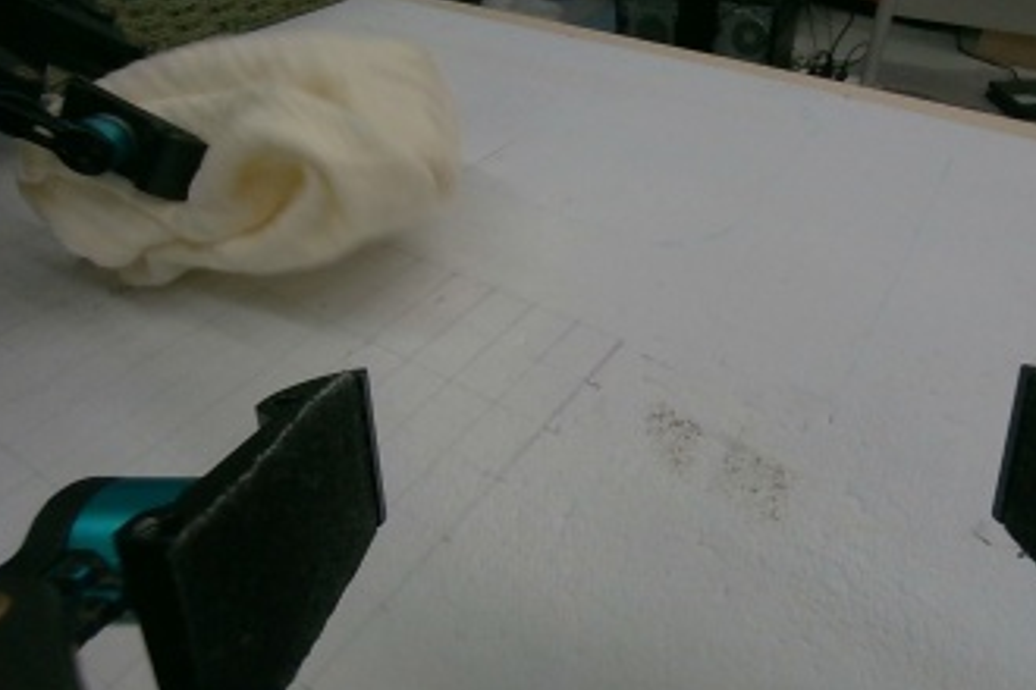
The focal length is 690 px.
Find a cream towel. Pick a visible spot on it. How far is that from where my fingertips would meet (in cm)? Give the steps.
Where the fingertips would meet: at (668, 409), depth ≈ 11.2 cm
Cream towel: at (318, 111), depth ≈ 23.3 cm
Forward = object depth − fingertip depth = 23.3 − 11.2 = 12.1 cm
Right of the fingertips ≈ -11.0 cm
Down from the fingertips ≈ -9.5 cm
Total distance = √(forward² + right² + down²) = √(12.1² + (-11.0)² + (-9.5)²) = 18.9 cm
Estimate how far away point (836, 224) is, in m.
0.30
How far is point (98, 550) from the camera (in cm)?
6.5
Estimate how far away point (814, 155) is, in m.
0.35
